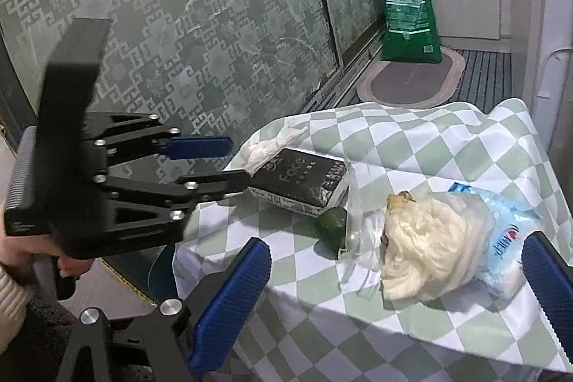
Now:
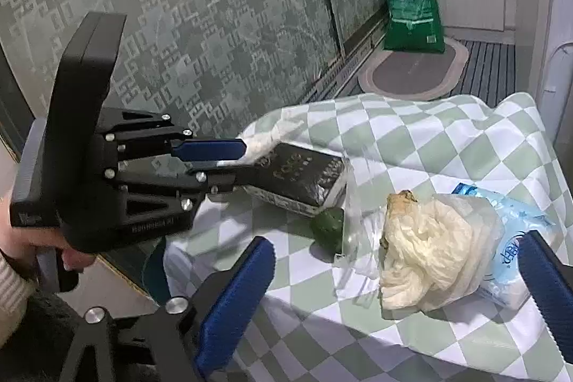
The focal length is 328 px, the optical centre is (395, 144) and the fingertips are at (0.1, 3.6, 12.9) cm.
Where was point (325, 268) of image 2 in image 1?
[329, 264]
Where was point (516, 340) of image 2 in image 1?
[510, 327]
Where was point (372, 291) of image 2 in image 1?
[374, 284]
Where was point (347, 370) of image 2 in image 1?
[351, 362]
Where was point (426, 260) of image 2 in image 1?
[424, 253]
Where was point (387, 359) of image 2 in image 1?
[389, 348]
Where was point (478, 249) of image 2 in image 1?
[471, 241]
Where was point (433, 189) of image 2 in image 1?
[429, 189]
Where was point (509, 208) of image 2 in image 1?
[501, 203]
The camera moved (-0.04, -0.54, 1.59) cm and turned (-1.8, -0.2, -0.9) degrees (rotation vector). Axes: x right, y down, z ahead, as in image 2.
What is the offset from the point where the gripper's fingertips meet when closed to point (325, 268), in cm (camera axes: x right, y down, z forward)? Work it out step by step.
Match in image 1: (329, 264)
Lens distortion: too large to triangulate
Depth ≈ 20.2 cm
Right of the camera ≈ -4.6 cm
Down from the camera ≈ 8.2 cm
From the fingertips = (right, down, depth) - fingertips = (-4.6, 8.2, 20.2) - (0.1, 3.6, 12.9) = (-4.7, 4.6, 7.3) cm
Between the fingers? no
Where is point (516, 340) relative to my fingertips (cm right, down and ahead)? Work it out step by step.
Match in image 1: (510, 327)
Lens distortion: too large to triangulate
Depth ≈ 14.6 cm
Right of the camera ≈ 6.6 cm
Down from the camera ≈ 10.7 cm
From the fingertips = (right, down, depth) - fingertips = (6.6, 10.7, 14.6) - (0.1, 3.6, 12.9) = (6.5, 7.1, 1.7) cm
Between the fingers? no
